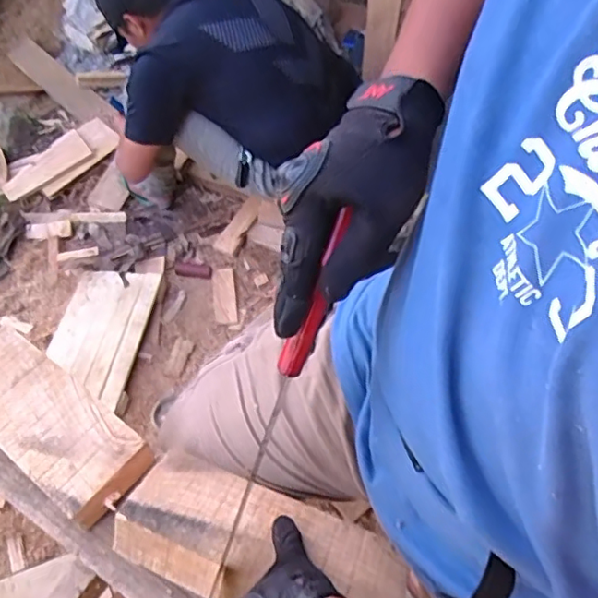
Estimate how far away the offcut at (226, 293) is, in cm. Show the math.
Endpoints: (221, 268), (228, 326)
Physical size ≈ 16.5 cm
Size in pixels = sqrt((228 - 221)^2 + (326 - 268)^2) = 58 px
Focal length ≈ 570 px
Depth = focal length * physical size / size in pixels = 570 * 16.5 / 58 = 162.2 cm
